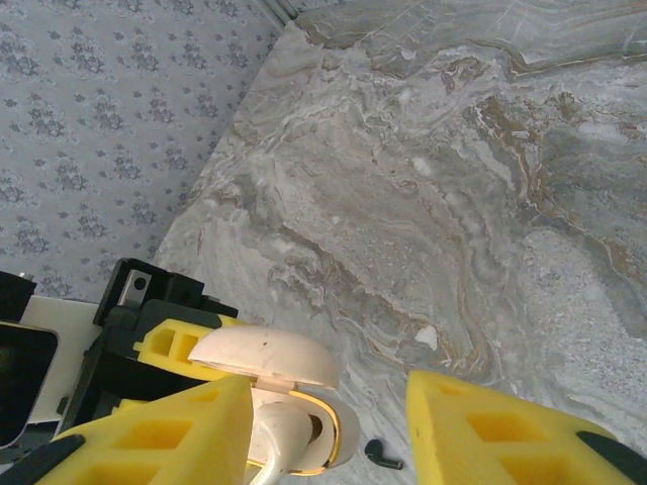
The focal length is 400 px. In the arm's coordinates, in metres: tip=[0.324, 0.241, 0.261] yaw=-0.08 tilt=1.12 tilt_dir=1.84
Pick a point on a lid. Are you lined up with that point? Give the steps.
Lid: pixel (265, 356)
Spot straight below the gripper: (541, 452)
Offset right in the picture ≈ -0.024 m
Offset up in the picture ≈ 0.013 m
Picture right, in the arm's axes = (cos(yaw), sin(yaw)) = (cos(-0.08), sin(-0.08)) = (0.997, -0.080)
Picture up, in the arm's axes = (-sin(yaw), cos(yaw)) = (0.080, 0.997)
Move = offset right · picture right + offset up · picture up = -0.024 · (0.997, -0.080) + 0.013 · (0.080, 0.997) = (-0.023, 0.015) m
Goal = tip + move = (0.324, 0.241) + (-0.023, 0.015) = (0.301, 0.256) m
Distance to move = √((-0.023)² + 0.015²) = 0.027 m
Lined up (within 0.02 m)? 0.027 ≥ 0.02, so no
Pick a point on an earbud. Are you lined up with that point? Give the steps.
Earbud: pixel (283, 429)
Spot straight below the gripper: (541, 452)
Offset right in the picture ≈ -0.024 m
Offset up in the picture ≈ -0.005 m (measured in the arm's xy plane; from this camera angle, the point appears above the landing spot)
Picture right, in the arm's axes = (cos(yaw), sin(yaw)) = (cos(-0.08), sin(-0.08)) = (0.997, -0.080)
Picture up, in the arm's axes = (-sin(yaw), cos(yaw)) = (0.080, 0.997)
Move = offset right · picture right + offset up · picture up = -0.024 · (0.997, -0.080) + (-0.005) · (0.080, 0.997) = (-0.024, -0.003) m
Goal = tip + move = (0.324, 0.241) + (-0.024, -0.003) = (0.300, 0.238) m
Distance to move = √((-0.024)² + (-0.003)²) = 0.024 m
Lined up (within 0.02 m)? 0.024 ≥ 0.02, so no
